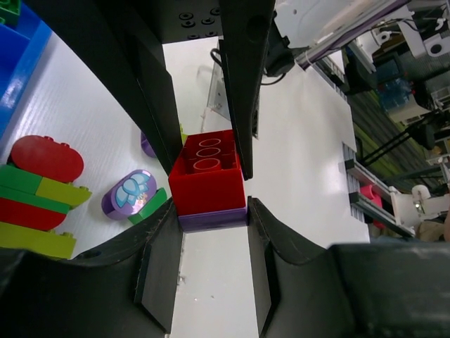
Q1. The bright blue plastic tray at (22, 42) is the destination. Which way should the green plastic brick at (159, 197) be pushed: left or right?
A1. left

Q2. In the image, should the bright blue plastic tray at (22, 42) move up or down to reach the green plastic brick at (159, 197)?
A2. down

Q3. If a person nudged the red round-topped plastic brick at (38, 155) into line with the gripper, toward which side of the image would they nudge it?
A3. right

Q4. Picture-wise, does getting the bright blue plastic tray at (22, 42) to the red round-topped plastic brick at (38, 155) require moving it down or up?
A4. down

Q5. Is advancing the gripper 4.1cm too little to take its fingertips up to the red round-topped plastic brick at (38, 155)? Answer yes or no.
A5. yes

